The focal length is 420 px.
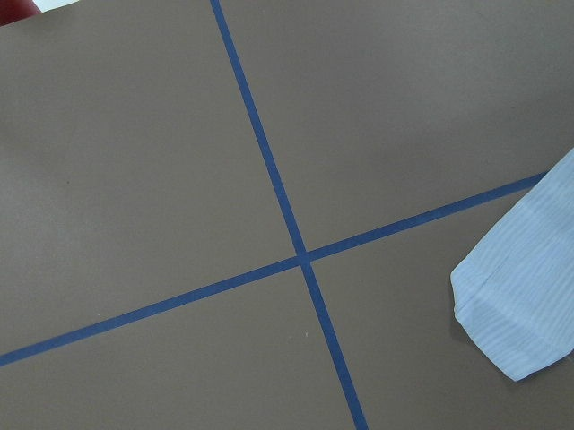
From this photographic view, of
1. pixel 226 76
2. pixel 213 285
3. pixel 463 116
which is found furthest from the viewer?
pixel 226 76

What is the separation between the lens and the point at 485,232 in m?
0.397

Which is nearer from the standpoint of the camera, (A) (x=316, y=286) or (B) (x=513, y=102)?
(A) (x=316, y=286)

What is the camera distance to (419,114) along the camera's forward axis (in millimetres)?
436

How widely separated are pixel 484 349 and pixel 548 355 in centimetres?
5.2

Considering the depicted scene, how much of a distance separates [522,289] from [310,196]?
21.1cm

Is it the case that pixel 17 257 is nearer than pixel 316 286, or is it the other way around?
pixel 316 286

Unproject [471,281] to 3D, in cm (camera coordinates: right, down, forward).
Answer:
(16.6, 5.8, 37.8)

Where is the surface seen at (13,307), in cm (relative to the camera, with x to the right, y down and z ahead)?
(-26.8, 8.9, 40.8)

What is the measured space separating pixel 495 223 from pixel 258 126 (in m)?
0.256

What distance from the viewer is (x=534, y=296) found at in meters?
0.371

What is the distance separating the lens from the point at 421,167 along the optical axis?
1.376ft

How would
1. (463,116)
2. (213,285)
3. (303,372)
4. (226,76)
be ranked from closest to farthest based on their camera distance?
(303,372) < (213,285) < (463,116) < (226,76)

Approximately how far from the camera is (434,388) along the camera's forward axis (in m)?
0.360

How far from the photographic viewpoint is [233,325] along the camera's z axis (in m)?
0.388

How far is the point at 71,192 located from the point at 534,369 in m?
0.472

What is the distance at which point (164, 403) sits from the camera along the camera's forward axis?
37.2cm

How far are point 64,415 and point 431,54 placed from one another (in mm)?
515

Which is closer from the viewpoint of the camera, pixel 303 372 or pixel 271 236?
pixel 303 372

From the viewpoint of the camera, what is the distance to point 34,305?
40.7 centimetres

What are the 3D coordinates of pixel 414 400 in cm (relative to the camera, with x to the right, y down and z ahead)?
(10.9, 15.8, 35.8)

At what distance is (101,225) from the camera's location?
0.426 m

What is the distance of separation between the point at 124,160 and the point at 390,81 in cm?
29.8
